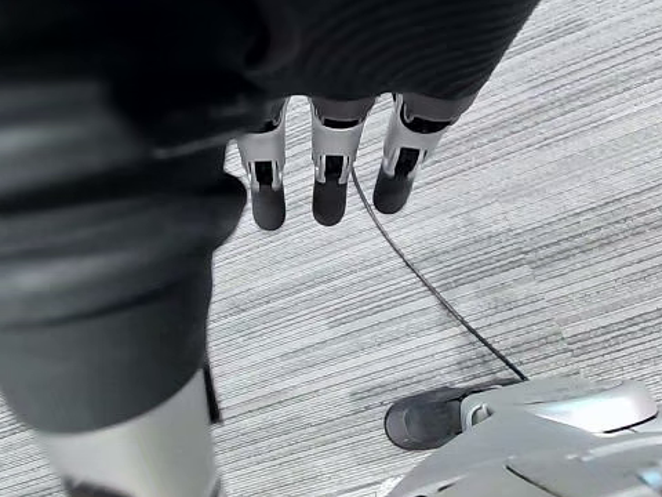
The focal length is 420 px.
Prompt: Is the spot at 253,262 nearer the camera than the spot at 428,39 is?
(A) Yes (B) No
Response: (B)

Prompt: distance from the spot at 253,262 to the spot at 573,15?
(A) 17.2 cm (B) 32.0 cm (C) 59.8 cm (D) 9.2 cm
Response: (C)

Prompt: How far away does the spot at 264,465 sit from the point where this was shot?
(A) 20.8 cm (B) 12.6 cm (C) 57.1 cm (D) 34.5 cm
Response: (C)

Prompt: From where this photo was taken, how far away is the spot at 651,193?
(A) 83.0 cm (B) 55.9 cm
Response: (B)

